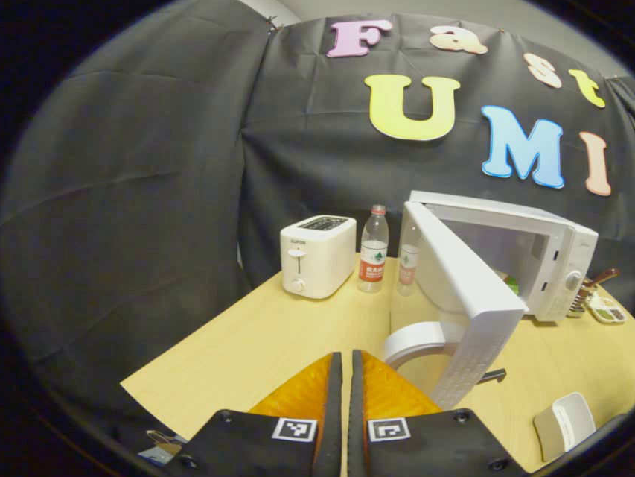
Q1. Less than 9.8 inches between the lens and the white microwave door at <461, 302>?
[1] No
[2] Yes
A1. [2] Yes

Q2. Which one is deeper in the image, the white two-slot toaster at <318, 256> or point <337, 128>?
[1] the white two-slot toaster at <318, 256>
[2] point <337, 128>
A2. [2] point <337, 128>

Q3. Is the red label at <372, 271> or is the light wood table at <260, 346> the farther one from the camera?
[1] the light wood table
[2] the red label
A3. [2] the red label

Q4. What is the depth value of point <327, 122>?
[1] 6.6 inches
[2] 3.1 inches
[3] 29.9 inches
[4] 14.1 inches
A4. [3] 29.9 inches

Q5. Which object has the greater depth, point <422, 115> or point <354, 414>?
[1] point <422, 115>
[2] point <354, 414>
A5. [1] point <422, 115>

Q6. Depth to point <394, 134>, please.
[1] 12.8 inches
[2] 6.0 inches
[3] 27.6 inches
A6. [3] 27.6 inches

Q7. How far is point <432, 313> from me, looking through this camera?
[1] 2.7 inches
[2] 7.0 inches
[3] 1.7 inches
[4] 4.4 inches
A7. [2] 7.0 inches

